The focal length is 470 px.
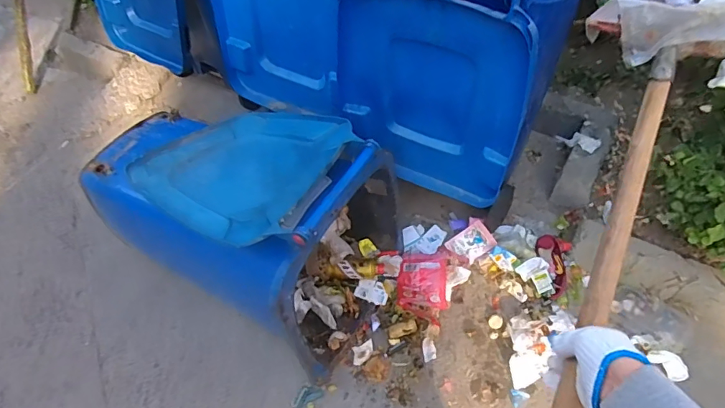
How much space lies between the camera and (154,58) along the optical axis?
6.768 feet

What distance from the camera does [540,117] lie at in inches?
84.30

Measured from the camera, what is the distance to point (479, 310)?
5.435 ft

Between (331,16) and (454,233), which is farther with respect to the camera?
(454,233)

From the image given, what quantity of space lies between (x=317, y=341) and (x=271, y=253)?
491 millimetres

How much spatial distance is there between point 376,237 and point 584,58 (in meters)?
1.33

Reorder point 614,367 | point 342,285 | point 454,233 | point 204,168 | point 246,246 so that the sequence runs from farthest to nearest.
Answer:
1. point 454,233
2. point 342,285
3. point 204,168
4. point 246,246
5. point 614,367

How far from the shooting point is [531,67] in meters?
1.12

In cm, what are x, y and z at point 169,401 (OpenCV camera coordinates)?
(-60.9, 62.5, 148.2)

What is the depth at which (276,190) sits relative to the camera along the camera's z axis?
1.25 meters

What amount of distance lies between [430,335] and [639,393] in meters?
1.19

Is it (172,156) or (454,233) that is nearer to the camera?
(172,156)

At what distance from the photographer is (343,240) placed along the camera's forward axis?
167.2 cm

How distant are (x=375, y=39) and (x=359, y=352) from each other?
98.1 cm

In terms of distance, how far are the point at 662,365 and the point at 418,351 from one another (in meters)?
0.77

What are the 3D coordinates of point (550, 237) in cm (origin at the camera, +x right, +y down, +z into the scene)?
(69.1, 12.3, 172.5)

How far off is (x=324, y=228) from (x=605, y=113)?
1.55m

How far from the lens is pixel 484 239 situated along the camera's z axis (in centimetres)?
175.8

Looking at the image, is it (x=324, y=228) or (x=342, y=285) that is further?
(x=342, y=285)

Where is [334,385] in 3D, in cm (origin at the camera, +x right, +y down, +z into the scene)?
(-8.8, 57.5, 148.6)

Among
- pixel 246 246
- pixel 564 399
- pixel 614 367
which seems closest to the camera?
pixel 614 367

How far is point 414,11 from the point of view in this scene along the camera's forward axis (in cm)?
119.6

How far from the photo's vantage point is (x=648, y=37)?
90.2cm
